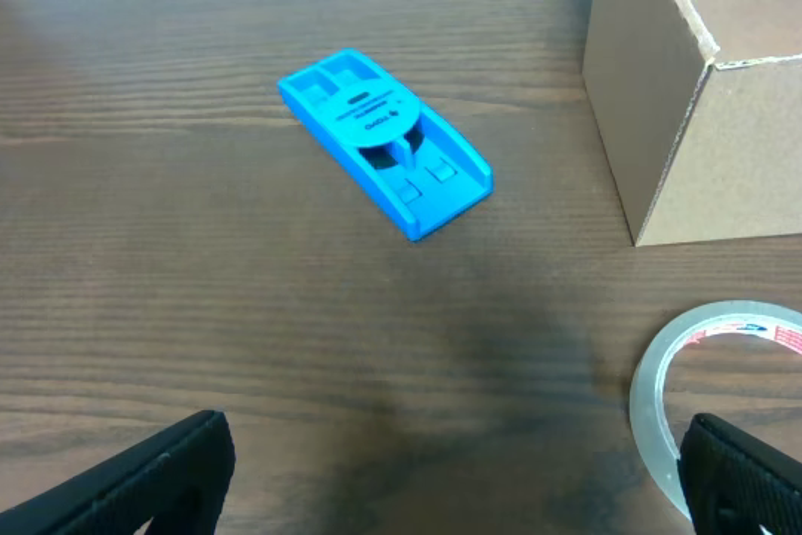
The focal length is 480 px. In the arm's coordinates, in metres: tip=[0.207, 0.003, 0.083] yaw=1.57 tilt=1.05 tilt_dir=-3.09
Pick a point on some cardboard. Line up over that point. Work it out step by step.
Cardboard: at (761, 118)
Spot straight below the gripper: (467, 507)
Error right in the image ≈ 0.105 m
Error up in the image ≈ 0.110 m
Image right, in the arm's axes = (cos(yaw), sin(yaw)) = (cos(1.57), sin(1.57)) = (0.001, 1.000)
Image up, in the arm's axes = (-sin(yaw), cos(yaw)) = (-1.000, 0.001)
Move = error right · image right + error up · image up = 0.105 · (0.001, 1.000) + 0.110 · (-1.000, 0.001) = (-0.110, 0.105) m
New position = tip + move = (0.207, 0.003) + (-0.110, 0.105) = (0.097, 0.108) m
Distance to move = √((-0.110)² + 0.105²) = 0.152 m
Lined up to begin with (within 0.02 m)? 0.152 ≥ 0.02, so no
